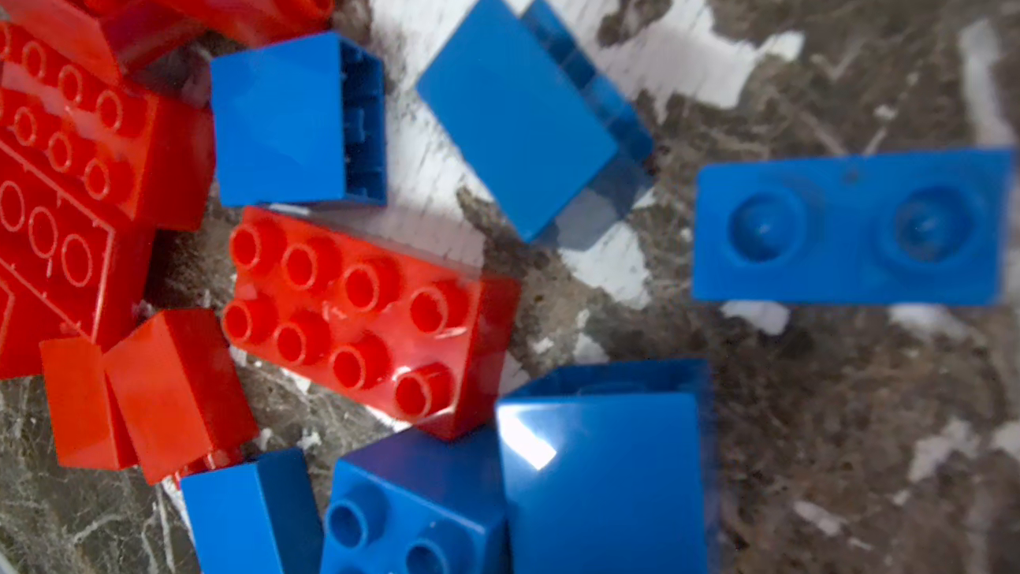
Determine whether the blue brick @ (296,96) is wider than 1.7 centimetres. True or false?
true
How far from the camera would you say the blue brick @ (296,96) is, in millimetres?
About 116 millimetres from the camera.
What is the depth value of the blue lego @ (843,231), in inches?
2.4 inches, roughly.
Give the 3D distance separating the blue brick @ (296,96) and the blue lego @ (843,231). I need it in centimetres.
That's roughly 11.0 centimetres.
